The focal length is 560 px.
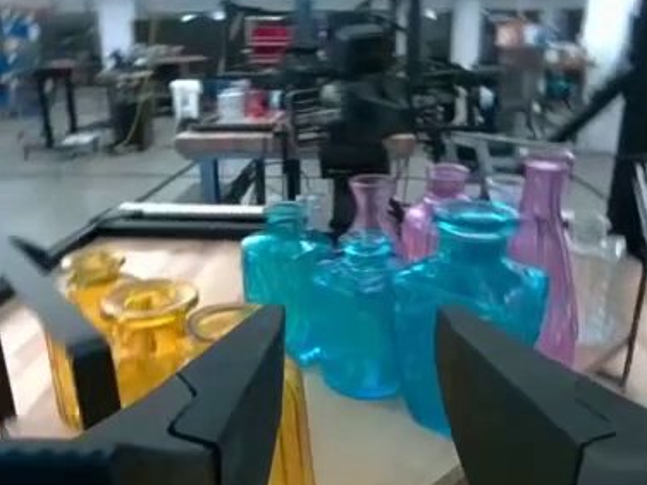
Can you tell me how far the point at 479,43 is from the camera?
3.776 meters

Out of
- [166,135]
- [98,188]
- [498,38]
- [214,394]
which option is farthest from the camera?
[166,135]

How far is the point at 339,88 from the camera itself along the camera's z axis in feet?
1.893

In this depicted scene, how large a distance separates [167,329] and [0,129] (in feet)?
17.140

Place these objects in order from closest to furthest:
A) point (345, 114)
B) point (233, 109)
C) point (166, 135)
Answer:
point (345, 114) → point (233, 109) → point (166, 135)

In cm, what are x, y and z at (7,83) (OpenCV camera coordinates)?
(-260.0, -130.9, 449.4)

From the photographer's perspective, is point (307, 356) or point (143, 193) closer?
point (307, 356)

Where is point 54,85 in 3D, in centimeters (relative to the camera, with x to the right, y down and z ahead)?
(-223.0, -130.2, 453.2)

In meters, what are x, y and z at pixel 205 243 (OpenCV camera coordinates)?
(-0.165, 0.001, 0.775)

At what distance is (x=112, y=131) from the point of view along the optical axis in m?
4.748

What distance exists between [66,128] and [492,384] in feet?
17.161

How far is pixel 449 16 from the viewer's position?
3726 mm

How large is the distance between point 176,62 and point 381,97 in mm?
4248

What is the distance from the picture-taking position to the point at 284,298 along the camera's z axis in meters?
0.365

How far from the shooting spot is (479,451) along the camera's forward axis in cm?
8.5

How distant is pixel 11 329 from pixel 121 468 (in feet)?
1.926

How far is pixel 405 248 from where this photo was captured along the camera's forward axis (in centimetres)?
42.0

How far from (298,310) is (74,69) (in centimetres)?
481.3

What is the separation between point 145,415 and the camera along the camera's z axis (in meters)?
0.063

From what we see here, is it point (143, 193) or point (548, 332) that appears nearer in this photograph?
point (548, 332)

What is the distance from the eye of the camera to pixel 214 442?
0.057 meters

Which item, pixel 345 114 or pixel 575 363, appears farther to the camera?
pixel 345 114
